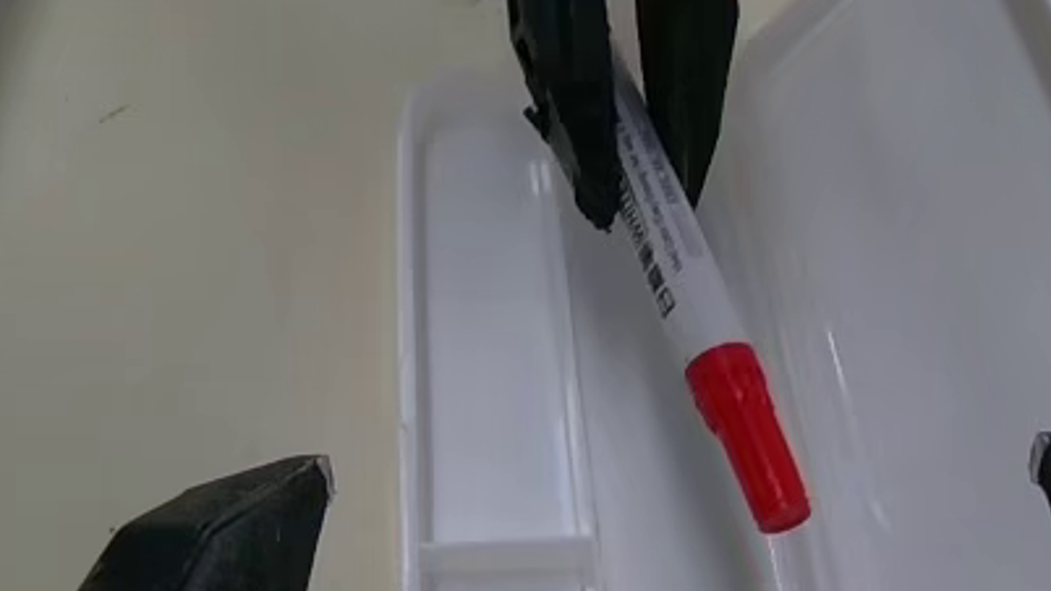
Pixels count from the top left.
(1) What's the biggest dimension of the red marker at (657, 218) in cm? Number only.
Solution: 8.4
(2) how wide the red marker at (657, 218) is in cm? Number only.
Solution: 1.4
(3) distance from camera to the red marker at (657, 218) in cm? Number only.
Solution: 19.4
